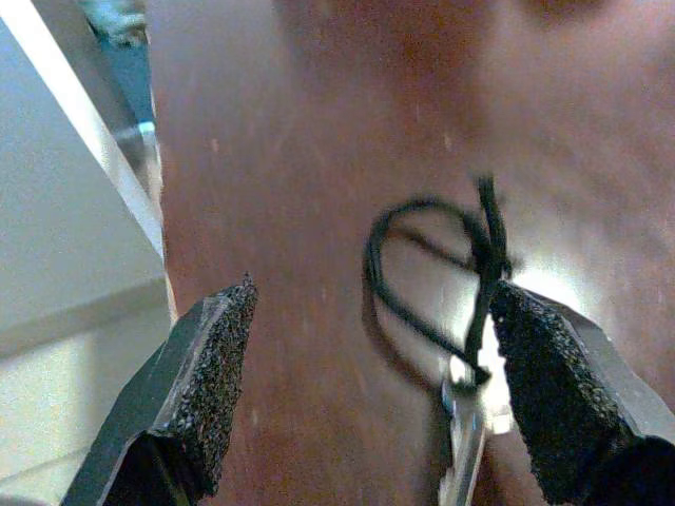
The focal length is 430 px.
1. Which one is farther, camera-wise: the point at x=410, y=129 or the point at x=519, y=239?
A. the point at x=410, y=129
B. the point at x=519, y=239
A.
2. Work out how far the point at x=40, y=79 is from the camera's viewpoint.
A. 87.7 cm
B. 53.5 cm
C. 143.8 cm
B.
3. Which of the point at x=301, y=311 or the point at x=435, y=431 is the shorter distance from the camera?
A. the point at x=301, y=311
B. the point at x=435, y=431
B.
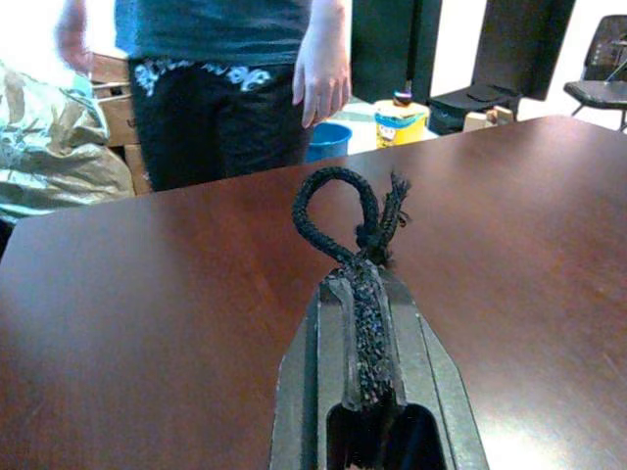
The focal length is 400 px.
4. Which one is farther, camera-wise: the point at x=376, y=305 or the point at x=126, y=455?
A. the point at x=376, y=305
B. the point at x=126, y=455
B.
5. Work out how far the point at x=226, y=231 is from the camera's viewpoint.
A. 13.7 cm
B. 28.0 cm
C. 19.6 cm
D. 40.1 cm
D.
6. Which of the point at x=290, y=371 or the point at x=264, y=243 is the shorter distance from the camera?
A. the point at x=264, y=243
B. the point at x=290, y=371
B.
